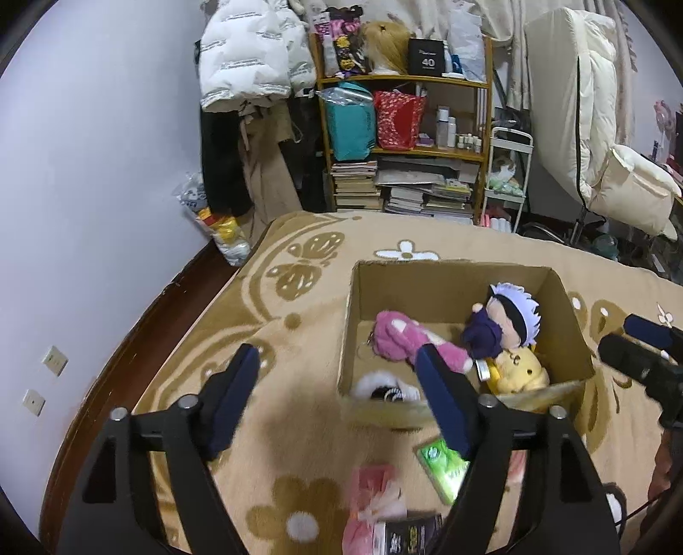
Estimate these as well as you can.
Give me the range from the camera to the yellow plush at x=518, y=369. 0.214 metres
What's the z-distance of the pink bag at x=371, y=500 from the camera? 0.174 metres
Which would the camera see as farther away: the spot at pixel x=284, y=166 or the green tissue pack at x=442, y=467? the spot at pixel x=284, y=166
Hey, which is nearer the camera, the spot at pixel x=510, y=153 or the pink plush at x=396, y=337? the pink plush at x=396, y=337
